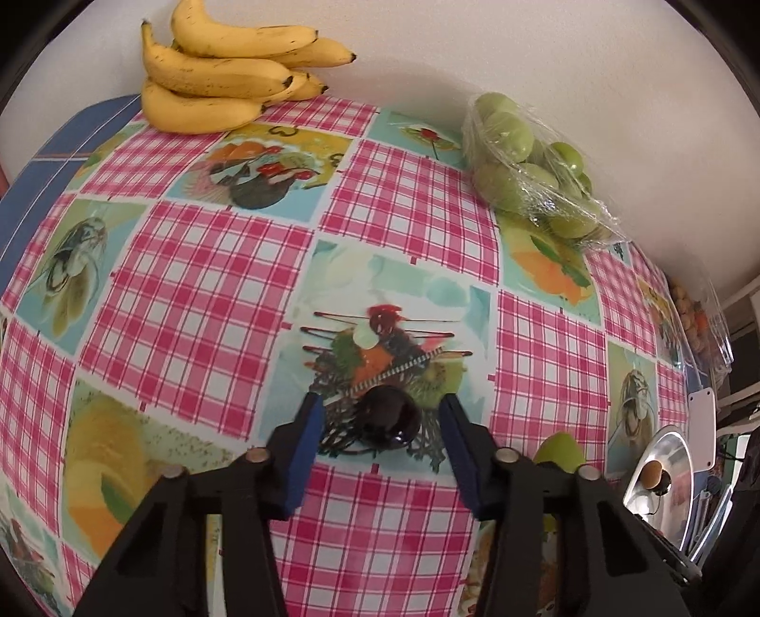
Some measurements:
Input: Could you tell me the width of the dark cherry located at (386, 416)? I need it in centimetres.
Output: ~3.0 centimetres
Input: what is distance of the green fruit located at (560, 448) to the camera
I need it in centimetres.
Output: ~11.9 centimetres
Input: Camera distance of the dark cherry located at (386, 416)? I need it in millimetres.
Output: ~119 millimetres
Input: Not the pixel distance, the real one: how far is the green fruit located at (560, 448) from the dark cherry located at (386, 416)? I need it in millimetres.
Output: ~94 millimetres
